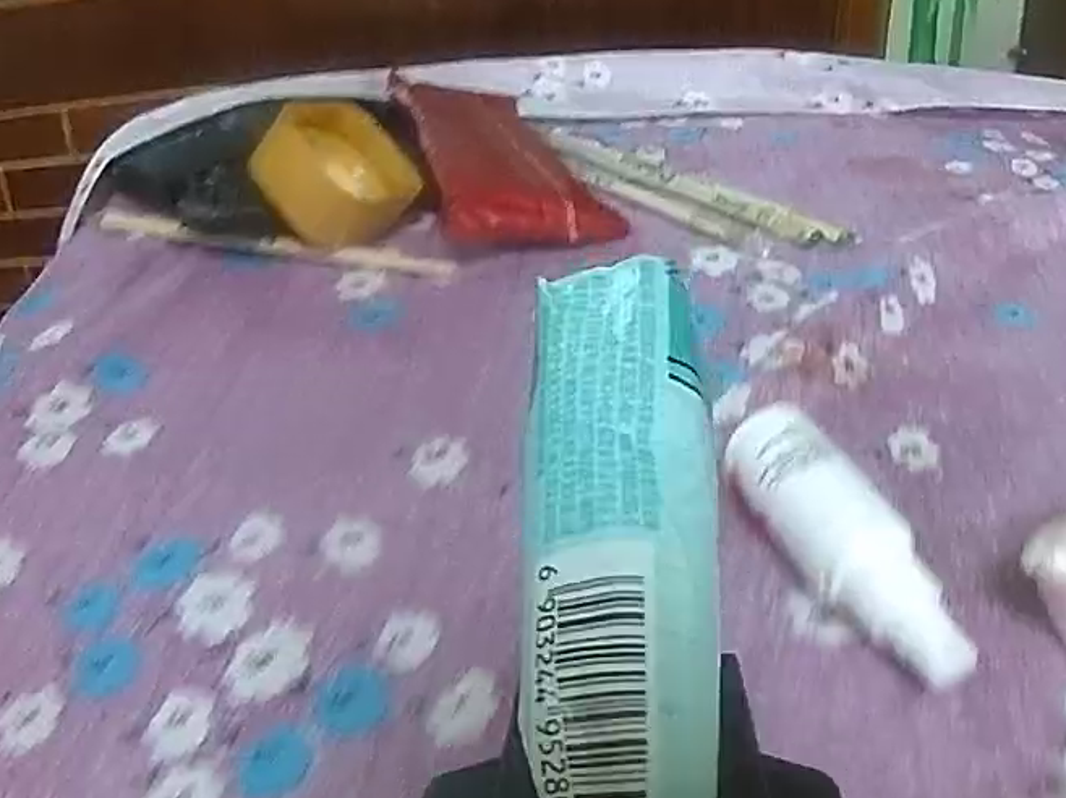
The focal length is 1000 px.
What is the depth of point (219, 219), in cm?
41.8
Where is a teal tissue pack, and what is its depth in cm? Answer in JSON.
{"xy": [624, 546], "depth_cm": 9.5}
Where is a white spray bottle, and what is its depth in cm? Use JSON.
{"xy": [843, 538], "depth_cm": 25.8}
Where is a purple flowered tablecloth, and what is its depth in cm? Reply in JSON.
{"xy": [251, 513], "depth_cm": 29.2}
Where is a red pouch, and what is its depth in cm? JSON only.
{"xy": [503, 174], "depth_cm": 45.2}
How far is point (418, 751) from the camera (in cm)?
22.6
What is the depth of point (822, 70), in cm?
63.0
